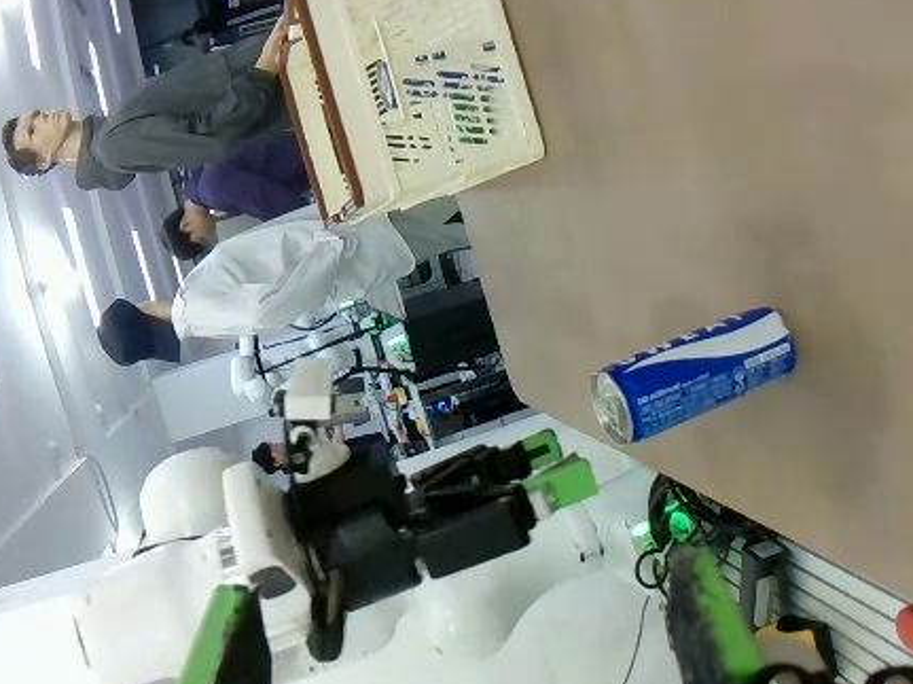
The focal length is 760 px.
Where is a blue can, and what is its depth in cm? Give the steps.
Location: (714, 365)
Endpoints: (596, 415), (789, 333)
Apparent size = sqrt((789 - 596)**2 + (415 - 333)**2) = 210 px
Actual size ~ 14.0 cm
Depth = focal length * actual size / apparent size = 760 * 14.0 / 210 = 50.7 cm
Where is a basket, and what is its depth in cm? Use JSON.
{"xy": [403, 79], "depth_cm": 71.0}
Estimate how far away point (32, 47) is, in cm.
421.8
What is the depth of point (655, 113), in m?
0.55
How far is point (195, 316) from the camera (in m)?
1.86
